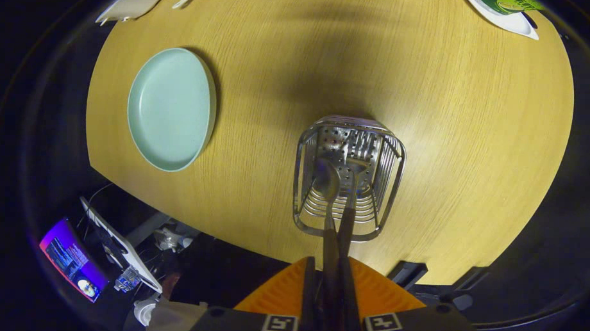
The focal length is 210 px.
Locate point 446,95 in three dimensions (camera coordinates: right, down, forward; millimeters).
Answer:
(161, -95, 175)

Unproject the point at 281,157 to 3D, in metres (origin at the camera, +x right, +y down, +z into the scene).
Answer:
(-0.017, -0.012, 0.261)

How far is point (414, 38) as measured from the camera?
0.163 m

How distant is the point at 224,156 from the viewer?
285 millimetres

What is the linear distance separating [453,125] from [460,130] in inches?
0.45

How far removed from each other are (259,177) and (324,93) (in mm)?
149

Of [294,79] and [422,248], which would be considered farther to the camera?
[422,248]

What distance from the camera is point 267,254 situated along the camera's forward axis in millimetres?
337

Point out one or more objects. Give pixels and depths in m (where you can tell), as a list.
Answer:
- pale green plate (171, 109): 0.274 m
- fork (361, 150)
- green packet (502, 0)
- lit screen (70, 260)
- wire cutlery holder (349, 178)

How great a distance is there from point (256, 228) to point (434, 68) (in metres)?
0.353

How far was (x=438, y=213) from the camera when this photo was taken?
22.1cm

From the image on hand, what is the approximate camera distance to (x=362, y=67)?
19.6cm

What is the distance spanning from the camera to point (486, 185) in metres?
0.186

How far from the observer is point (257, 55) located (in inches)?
8.75

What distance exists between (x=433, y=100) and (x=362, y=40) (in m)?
0.109

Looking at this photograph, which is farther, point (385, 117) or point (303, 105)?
point (303, 105)

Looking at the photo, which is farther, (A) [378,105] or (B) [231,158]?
(B) [231,158]

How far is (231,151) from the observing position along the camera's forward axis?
10.96 inches
